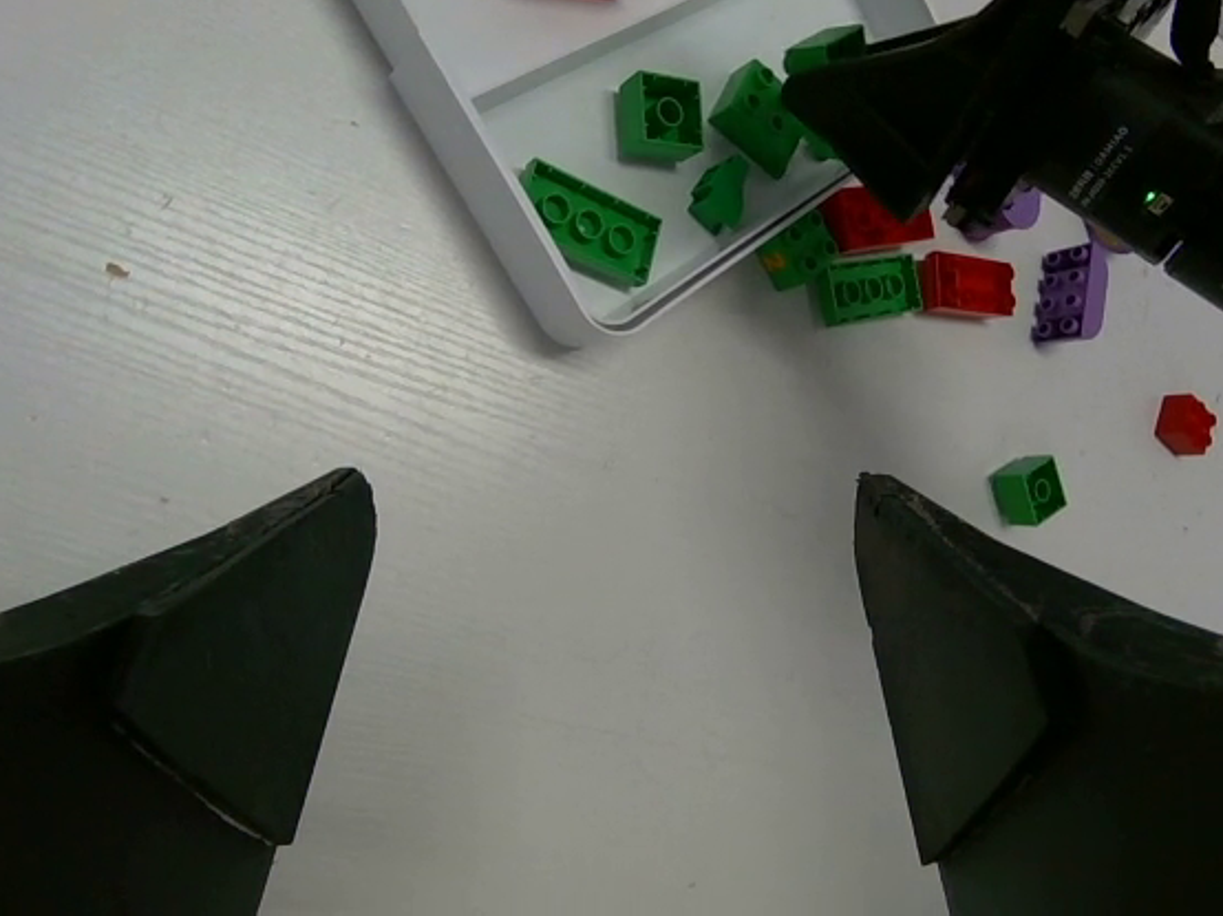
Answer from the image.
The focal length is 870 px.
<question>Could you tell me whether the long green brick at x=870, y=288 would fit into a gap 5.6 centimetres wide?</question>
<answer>yes</answer>
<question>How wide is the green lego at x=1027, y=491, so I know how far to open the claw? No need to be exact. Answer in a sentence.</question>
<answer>For the green lego at x=1027, y=491, the width is 4 centimetres.</answer>
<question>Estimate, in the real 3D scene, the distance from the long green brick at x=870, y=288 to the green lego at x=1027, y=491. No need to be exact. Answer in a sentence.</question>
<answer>Going straight from the long green brick at x=870, y=288 to the green lego at x=1027, y=491 covers 15 centimetres.</answer>
